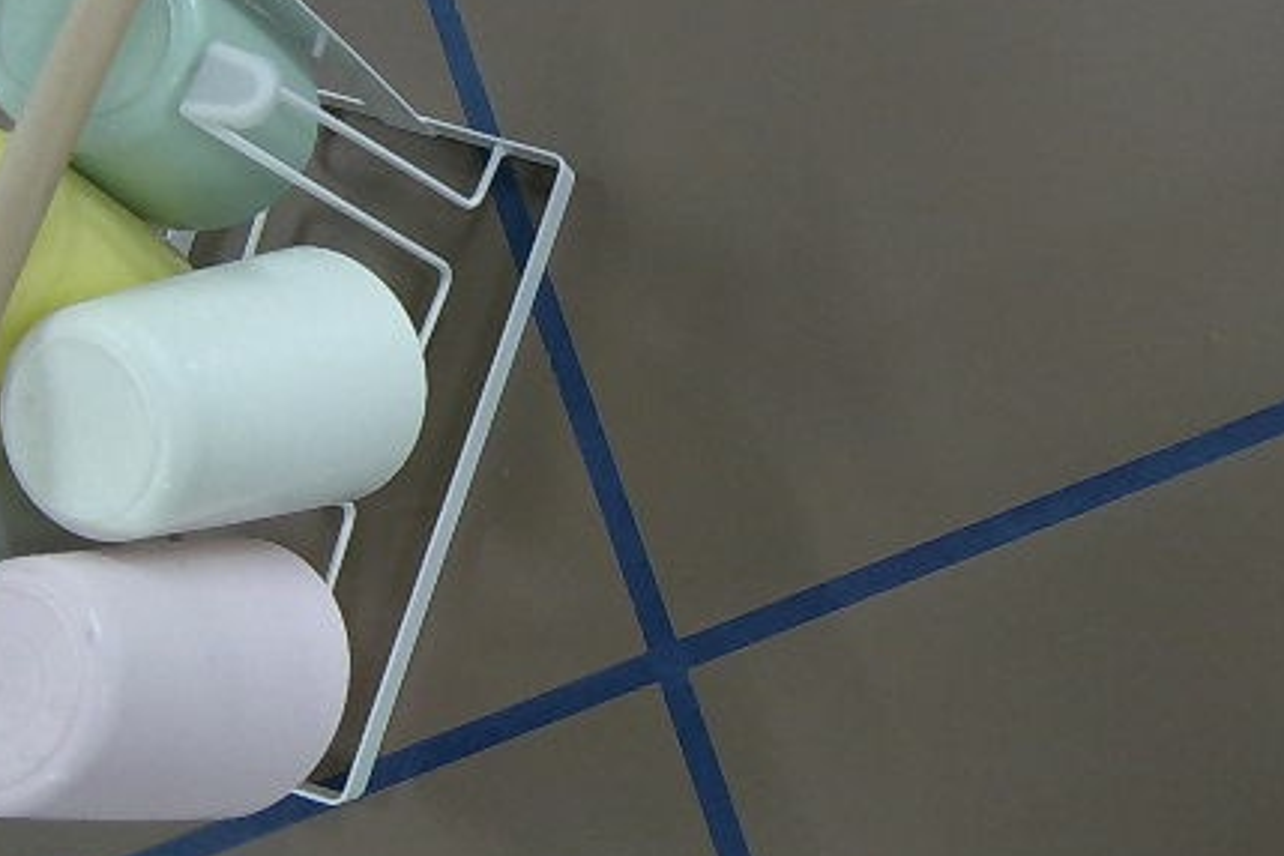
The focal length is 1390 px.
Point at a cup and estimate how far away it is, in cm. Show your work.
Location: (151, 680)
Edge pixels: (127, 549), (127, 818)
Size in pixels = 818 - 549 = 269 px
True size ≈ 6.3 cm
Depth = focal length · true size / size in pixels = 1390 · 6.3 / 269 = 32.6 cm
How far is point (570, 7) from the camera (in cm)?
51.2
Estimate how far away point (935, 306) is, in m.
0.474
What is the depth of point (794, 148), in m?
0.491
